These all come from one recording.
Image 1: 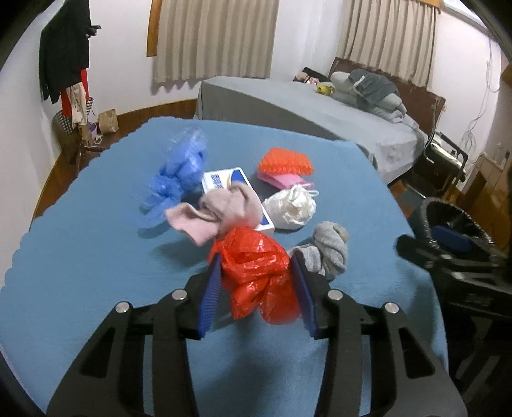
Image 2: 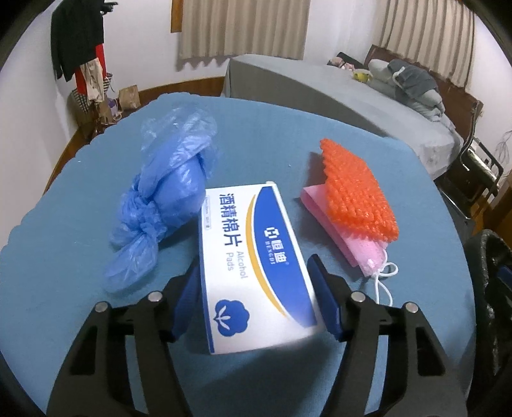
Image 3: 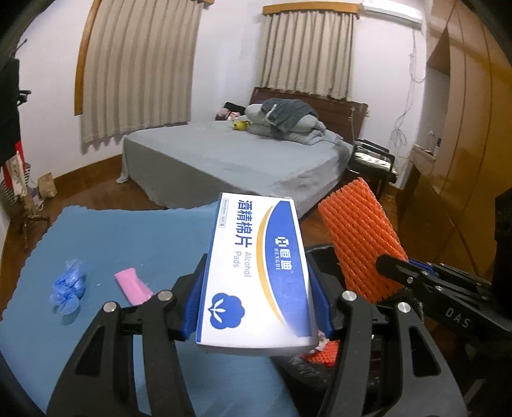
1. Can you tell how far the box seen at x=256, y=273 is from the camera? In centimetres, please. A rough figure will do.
about 9 cm
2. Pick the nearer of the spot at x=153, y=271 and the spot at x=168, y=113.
the spot at x=153, y=271
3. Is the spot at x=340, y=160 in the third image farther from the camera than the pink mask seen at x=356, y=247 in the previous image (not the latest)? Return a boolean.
true
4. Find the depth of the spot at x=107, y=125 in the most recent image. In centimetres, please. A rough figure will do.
about 161 cm
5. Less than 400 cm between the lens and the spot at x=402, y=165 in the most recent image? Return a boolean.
true
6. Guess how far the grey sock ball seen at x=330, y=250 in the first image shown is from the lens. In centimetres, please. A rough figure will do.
about 15 cm
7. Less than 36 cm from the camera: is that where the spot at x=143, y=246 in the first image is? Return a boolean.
true
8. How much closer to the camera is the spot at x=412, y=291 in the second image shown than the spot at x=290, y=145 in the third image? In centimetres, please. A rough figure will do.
145 cm
